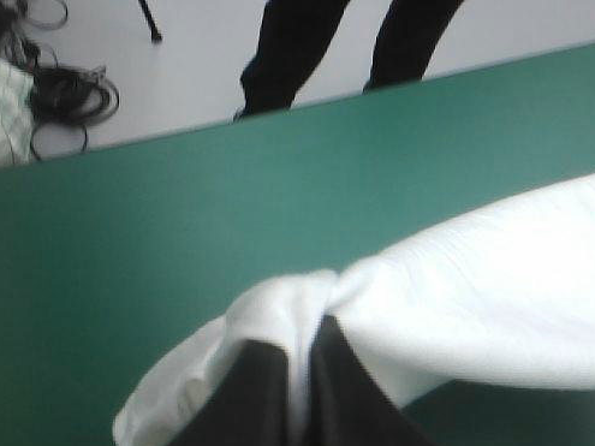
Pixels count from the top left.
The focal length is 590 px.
Prompt: Which of these is closer to the viewer: point (183,23) or point (497,420)?
Response: point (497,420)

Prompt: Looking at this photo, what's the depth of point (278,117)? No need to be exact.
Response: 21 inches

Prompt: Give me the depth of point (495,103). No need to be exact.
Response: 22 inches

Prompt: Let me check the distance from point (427,141) to point (519,174). No need to be exact.
Response: 3 inches

